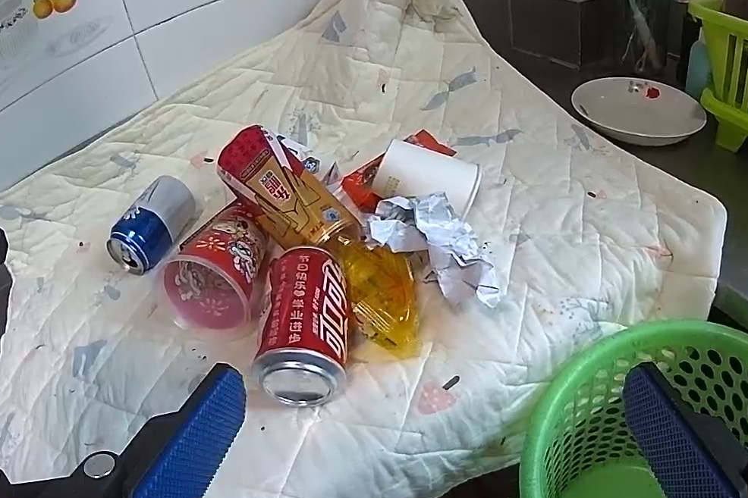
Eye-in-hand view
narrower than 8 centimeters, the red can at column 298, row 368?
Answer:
Yes
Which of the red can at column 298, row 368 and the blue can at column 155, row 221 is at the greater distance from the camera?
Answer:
The blue can
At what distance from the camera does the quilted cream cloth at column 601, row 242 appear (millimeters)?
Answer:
~400 millimeters
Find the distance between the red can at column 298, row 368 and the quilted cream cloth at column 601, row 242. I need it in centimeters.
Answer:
~27.8 centimeters
